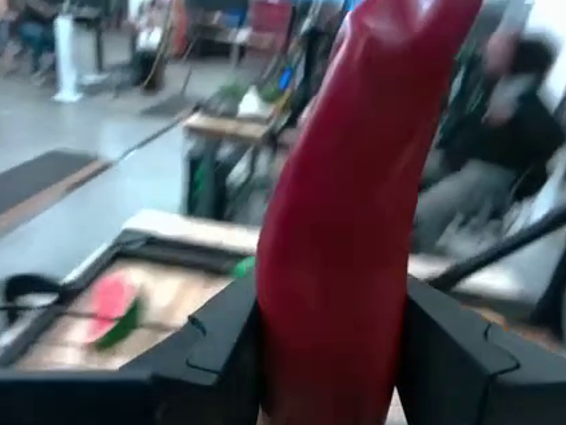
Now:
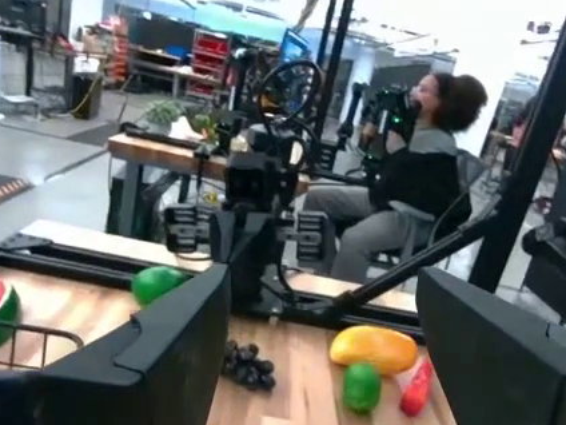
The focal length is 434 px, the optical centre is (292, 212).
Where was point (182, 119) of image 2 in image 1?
[249, 93]
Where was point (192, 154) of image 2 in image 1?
[264, 131]
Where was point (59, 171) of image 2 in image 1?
[135, 147]
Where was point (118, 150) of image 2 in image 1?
[192, 131]
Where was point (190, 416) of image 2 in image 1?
on the gripper
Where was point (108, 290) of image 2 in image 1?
[213, 276]
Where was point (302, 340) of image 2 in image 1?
hidden
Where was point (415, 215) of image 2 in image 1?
[492, 178]
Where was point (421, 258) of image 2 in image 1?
[510, 241]
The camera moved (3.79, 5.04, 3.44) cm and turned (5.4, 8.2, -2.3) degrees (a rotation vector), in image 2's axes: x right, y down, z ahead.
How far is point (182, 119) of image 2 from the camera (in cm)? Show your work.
Match in image 1: (249, 93)
Lens distortion: small
Corrected for the turn = (249, 93) rotated by (-5.4, -8.2, 2.3) degrees = (191, 131)
Disparity in y = 131 - 119 = 12 px
Pixels from centre = 131 - 212 = -81 px
Depth = (focal length * move down - pixels from centre * move ahead) / disparity = (434 * 5.04 - (-81) * 3.44) / 12 = (2187.36 - (-278.64)) / 12 = 2466 / 12 = 205.5 cm
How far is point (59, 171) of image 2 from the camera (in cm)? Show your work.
Match in image 1: (135, 147)
Lens distortion: small
Corrected for the turn = (135, 147) rotated by (-5.4, -8.2, 2.3) degrees = (65, 178)
Disparity in y = 178 - 171 = 7 px, too small to triangulate
Estimated depth ≈ 377.4 cm
